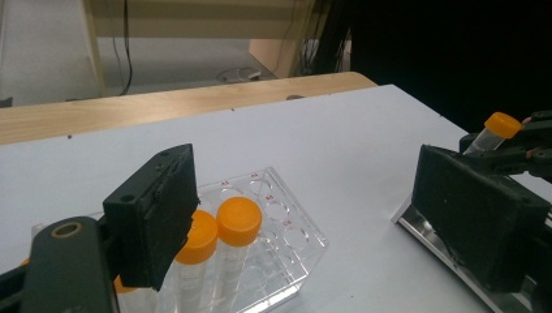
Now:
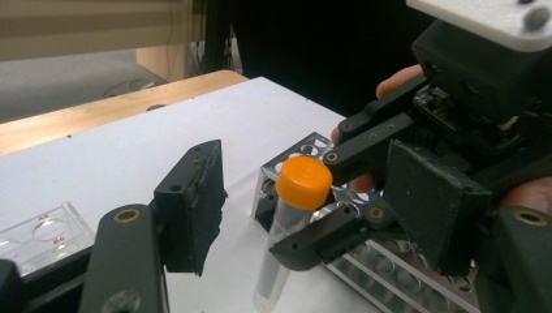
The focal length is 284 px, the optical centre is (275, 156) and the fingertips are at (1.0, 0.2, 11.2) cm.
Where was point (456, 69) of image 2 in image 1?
out of view
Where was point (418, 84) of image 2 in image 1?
out of view
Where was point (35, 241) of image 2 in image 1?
[252, 194]
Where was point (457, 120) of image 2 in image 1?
out of view
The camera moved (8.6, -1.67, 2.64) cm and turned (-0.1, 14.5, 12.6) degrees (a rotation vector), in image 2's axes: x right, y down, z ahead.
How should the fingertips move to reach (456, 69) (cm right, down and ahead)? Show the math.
Match in image 1: out of view, so can't triangulate
Estimated depth ≈ 10.7 cm
Right of the camera = (x − centre x) × depth ÷ focal length = (456 − 275) × 10.7 ÷ 284 = 6.8 cm
Down from the camera = (y − centre y) × depth ÷ focal length = (69 − 156) × 10.7 ÷ 284 = -3.3 cm
Offset = (right, down, depth) − fingertips = (6.8, -3.3, 10.7) − (1.0, 0.2, 11.2) = (5.8, -3.5, -0.5) cm
If I closed now, would that point be between the fingertips? no
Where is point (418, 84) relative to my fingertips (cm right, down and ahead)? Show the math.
Match in image 1: out of view, so can't triangulate
Estimated depth ≈ 15.1 cm
Right of the camera = (x − centre x) × depth ÷ focal length = (418 − 275) × 15.1 ÷ 284 = 7.6 cm
Down from the camera = (y − centre y) × depth ÷ focal length = (84 − 156) × 15.1 ÷ 284 = -3.8 cm
Offset = (right, down, depth) − fingertips = (7.6, -3.8, 15.1) − (1.0, 0.2, 11.2) = (6.6, -4.0, 3.9) cm
If I closed now, would that point be between the fingertips? no
